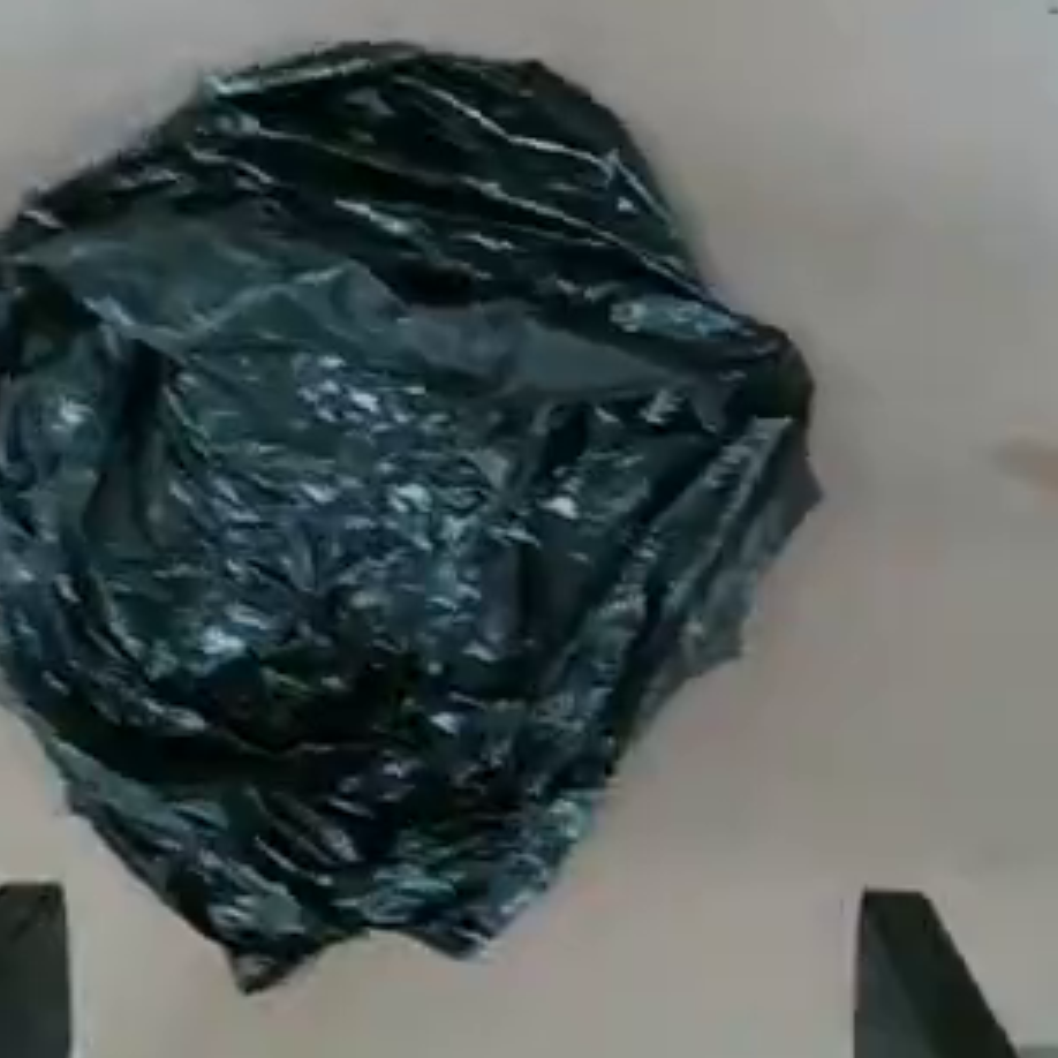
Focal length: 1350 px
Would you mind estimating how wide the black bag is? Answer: 33.8 cm
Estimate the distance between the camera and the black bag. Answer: 56.2 cm
